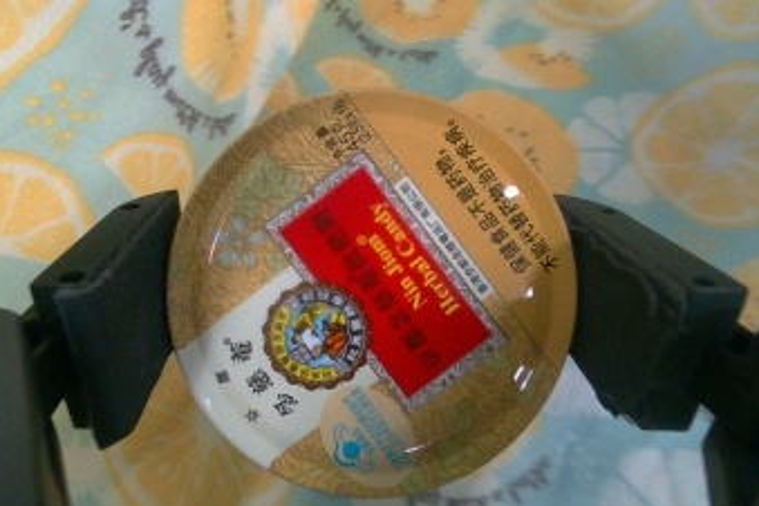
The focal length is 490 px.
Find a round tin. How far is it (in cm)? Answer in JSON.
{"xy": [372, 278], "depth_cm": 7.5}
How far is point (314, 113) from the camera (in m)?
0.07
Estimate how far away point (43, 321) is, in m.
0.07
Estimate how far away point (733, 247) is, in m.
0.14
